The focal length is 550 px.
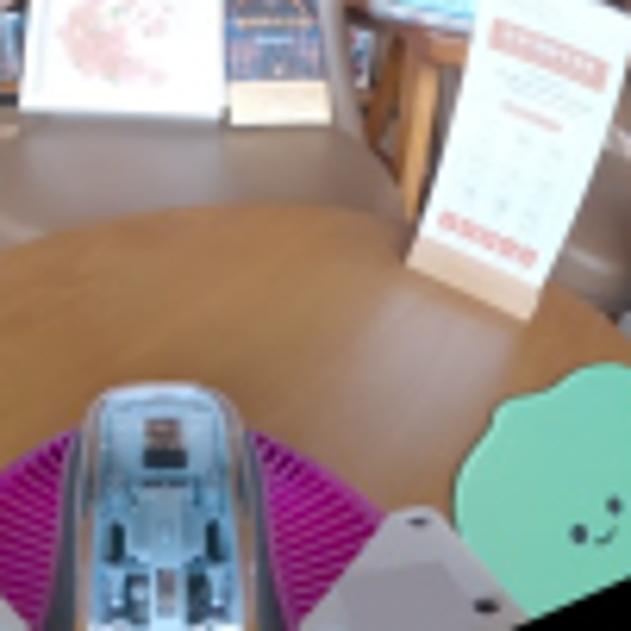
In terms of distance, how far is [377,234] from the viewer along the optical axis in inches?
16.78

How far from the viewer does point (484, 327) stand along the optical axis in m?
0.37

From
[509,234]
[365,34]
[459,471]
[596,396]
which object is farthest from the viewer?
[365,34]

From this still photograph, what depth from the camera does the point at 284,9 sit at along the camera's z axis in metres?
0.74

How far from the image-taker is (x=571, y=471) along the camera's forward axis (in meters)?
0.29

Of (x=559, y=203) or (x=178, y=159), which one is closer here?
(x=559, y=203)

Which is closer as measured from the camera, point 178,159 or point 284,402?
point 284,402

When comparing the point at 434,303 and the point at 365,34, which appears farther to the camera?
the point at 365,34

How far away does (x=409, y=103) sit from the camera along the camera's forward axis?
675mm

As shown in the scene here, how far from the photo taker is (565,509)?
26.9 cm

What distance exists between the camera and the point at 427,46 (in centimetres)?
58.4

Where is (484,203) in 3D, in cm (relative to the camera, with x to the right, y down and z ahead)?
(12.2, -7.3, 36.8)

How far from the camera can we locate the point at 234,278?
0.36 meters

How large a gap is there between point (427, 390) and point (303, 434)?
0.275 feet

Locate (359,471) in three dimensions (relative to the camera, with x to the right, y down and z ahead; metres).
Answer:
(0.025, 0.079, 0.270)

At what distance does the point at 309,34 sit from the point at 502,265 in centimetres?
55.3

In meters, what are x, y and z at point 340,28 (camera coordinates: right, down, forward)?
(0.061, -0.452, 0.797)

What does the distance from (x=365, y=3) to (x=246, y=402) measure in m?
0.57

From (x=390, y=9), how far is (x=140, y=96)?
1.236ft

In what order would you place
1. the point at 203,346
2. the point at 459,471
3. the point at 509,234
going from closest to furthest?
1. the point at 459,471
2. the point at 203,346
3. the point at 509,234

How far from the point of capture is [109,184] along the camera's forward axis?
57.6 cm

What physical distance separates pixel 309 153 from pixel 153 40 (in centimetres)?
28.8

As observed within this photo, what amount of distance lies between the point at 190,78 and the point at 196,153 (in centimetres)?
15.2
